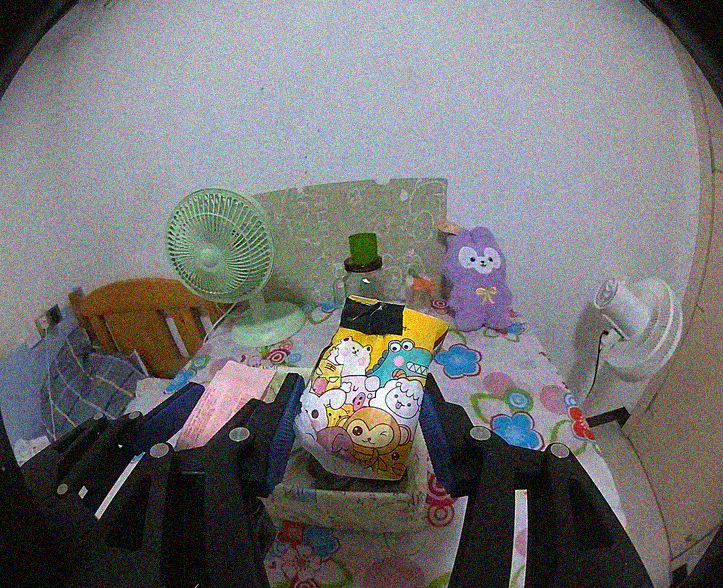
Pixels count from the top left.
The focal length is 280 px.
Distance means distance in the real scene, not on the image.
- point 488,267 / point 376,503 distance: 19 inches
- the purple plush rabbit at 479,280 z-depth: 20 inches
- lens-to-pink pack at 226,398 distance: 5 inches
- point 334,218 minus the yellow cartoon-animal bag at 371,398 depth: 19 inches
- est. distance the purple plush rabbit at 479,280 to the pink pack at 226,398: 19 inches
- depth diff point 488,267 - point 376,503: 13 inches
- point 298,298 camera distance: 27 inches
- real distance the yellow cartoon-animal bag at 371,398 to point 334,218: 22 inches
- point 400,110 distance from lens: 18 inches
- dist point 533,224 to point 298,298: 24 inches
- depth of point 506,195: 21 inches
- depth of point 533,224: 21 inches
